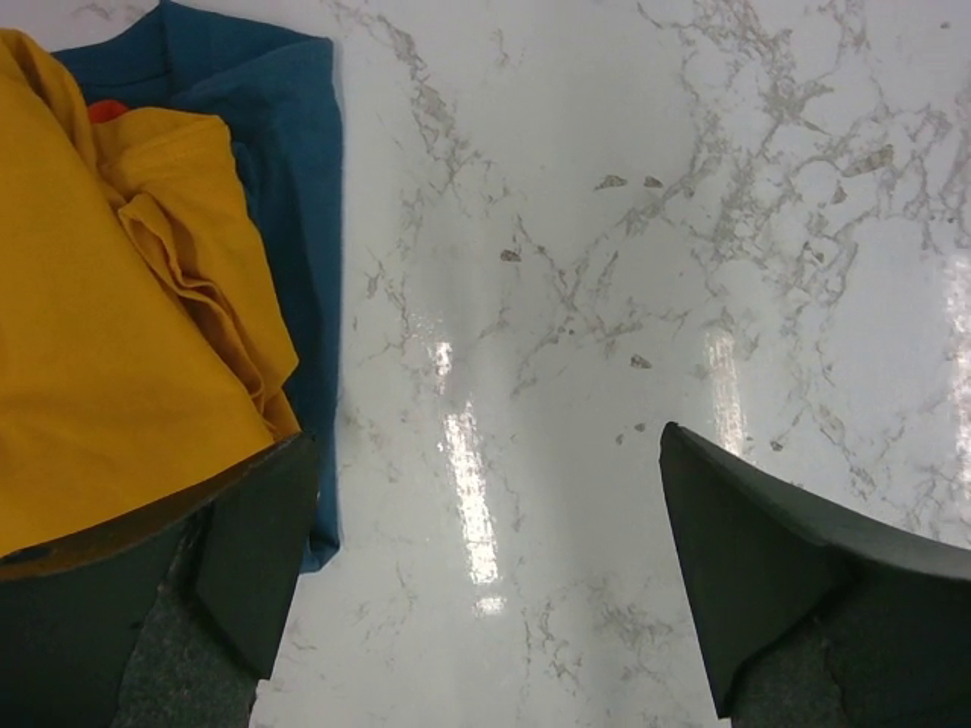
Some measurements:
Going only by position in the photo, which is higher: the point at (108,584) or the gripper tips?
The gripper tips.
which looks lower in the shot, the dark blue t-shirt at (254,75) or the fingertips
The fingertips.
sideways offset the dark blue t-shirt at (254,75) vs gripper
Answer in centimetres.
Left 10.9 centimetres.
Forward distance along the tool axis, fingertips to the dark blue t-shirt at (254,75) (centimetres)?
19.8 centimetres.
